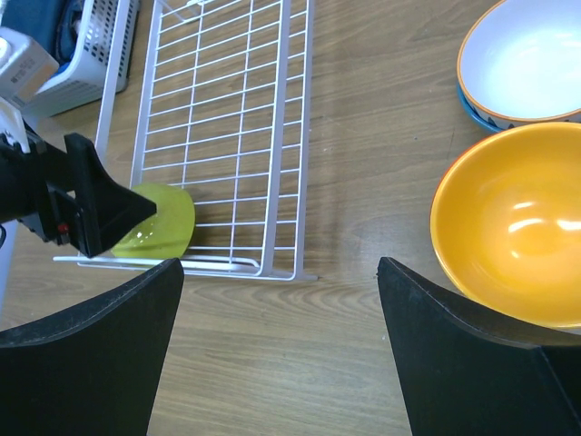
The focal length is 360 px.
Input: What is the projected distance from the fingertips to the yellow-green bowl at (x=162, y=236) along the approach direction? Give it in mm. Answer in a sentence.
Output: The approach depth from the fingertips to the yellow-green bowl at (x=162, y=236) is about 153 millimeters.
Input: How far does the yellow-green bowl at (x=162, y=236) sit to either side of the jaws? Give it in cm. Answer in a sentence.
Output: In the left-right direction, the yellow-green bowl at (x=162, y=236) is displaced from the claw by 13.4 centimeters left.
